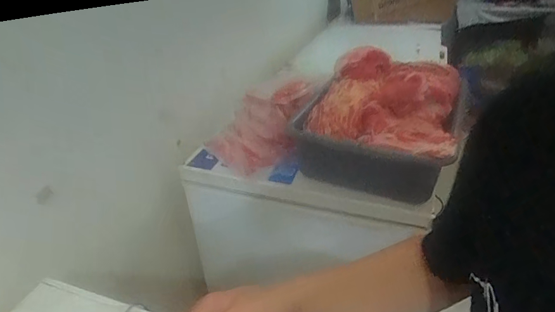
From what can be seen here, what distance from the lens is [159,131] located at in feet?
3.374

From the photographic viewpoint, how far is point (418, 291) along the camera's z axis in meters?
0.474

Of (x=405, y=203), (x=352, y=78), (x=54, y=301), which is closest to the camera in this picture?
(x=54, y=301)

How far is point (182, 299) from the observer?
1070 millimetres

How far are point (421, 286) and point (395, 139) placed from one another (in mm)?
389

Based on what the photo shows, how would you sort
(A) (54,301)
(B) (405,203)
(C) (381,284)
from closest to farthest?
1. (C) (381,284)
2. (A) (54,301)
3. (B) (405,203)

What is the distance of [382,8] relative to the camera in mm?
1689

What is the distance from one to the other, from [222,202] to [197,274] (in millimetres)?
270

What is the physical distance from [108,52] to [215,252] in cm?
64.6

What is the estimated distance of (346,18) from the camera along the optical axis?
2.130 m

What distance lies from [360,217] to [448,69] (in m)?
0.399

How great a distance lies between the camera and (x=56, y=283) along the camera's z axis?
66.5 cm

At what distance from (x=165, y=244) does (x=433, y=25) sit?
157.3 centimetres

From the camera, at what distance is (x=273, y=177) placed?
36.67 inches

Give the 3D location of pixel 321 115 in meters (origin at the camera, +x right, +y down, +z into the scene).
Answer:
(0.104, -0.096, 0.871)

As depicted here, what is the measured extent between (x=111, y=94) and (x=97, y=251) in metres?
0.378

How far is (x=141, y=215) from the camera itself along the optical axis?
957 millimetres

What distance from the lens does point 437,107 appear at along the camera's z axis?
83.6cm

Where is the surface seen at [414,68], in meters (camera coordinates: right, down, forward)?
(0.324, -0.206, 0.875)

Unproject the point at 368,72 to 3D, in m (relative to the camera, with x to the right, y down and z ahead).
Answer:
(0.232, -0.213, 0.946)

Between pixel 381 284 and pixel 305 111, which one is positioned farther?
pixel 305 111

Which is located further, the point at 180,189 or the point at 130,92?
the point at 180,189

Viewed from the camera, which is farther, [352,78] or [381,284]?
[352,78]
